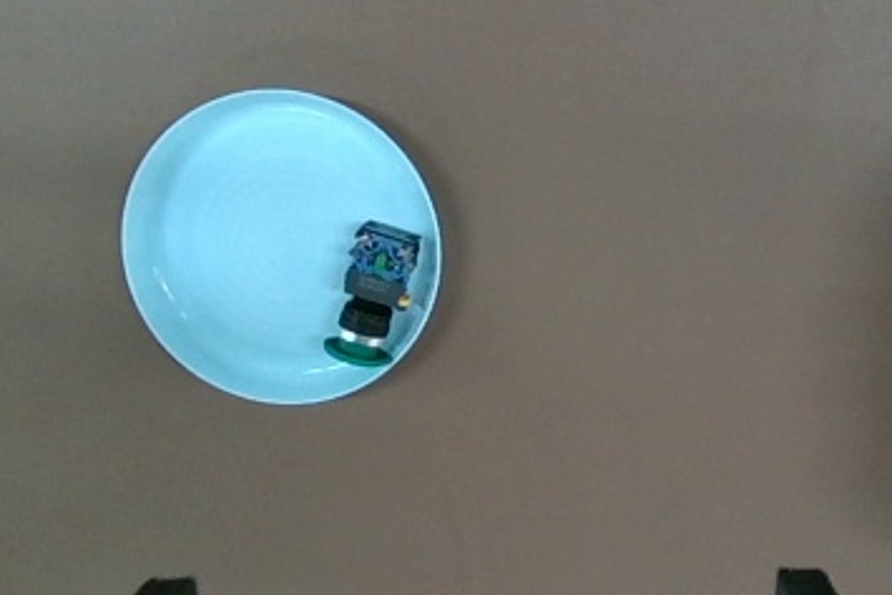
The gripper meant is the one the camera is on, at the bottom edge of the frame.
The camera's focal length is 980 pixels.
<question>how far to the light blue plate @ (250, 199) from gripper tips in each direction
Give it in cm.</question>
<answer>16.9 centimeters to the left / 3.9 centimeters up / 40.8 centimeters forward</answer>
